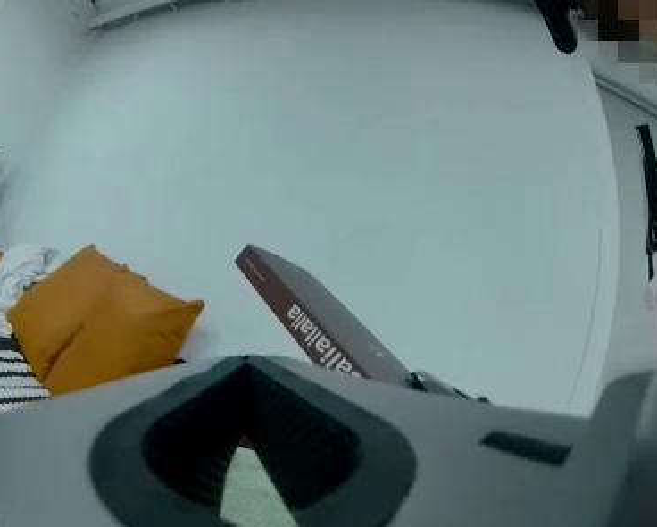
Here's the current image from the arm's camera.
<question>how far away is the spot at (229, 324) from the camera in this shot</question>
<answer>~797 millimetres</answer>
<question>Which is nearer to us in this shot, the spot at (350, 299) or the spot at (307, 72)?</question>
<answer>The spot at (350, 299)</answer>
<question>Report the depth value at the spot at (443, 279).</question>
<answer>~781 millimetres</answer>
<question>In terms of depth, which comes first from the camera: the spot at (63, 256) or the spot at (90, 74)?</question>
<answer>The spot at (63, 256)</answer>
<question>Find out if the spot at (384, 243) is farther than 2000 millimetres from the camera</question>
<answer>No</answer>
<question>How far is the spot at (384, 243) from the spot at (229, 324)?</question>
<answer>~529 millimetres</answer>
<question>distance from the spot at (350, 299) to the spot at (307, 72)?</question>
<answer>~935 millimetres</answer>
